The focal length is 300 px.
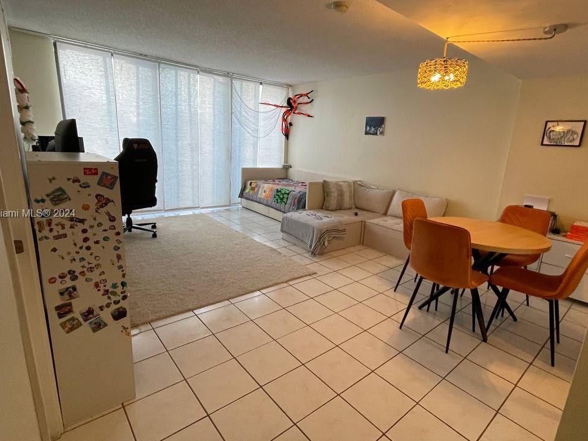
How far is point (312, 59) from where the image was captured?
13.3ft

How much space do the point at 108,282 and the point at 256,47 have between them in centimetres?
336

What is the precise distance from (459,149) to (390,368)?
308cm

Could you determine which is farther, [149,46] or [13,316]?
[149,46]

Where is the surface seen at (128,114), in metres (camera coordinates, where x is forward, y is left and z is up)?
(4.80, 2.56, 1.66)

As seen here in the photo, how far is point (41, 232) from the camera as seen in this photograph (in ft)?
4.44

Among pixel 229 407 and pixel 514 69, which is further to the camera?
pixel 514 69

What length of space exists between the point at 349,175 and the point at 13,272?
16.2 feet

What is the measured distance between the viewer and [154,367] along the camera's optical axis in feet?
6.32

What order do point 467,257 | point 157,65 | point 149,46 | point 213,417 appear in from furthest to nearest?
point 157,65 > point 149,46 > point 467,257 > point 213,417

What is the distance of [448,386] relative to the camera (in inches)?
70.4

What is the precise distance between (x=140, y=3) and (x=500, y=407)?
161 inches

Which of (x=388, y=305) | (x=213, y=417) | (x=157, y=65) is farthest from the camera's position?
(x=157, y=65)

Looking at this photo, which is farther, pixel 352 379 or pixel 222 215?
pixel 222 215

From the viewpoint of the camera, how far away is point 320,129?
580cm

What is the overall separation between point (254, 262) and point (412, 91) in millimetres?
3279

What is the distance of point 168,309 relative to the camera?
2.52 meters

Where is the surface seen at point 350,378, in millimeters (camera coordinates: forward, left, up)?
(1849, -364, -980)

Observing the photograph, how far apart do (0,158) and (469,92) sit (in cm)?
433

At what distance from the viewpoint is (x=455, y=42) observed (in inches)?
87.0

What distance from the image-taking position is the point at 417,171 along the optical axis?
426cm

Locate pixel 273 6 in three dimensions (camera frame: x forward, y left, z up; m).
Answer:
(2.48, 0.15, 1.81)

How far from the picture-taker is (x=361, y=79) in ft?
16.0
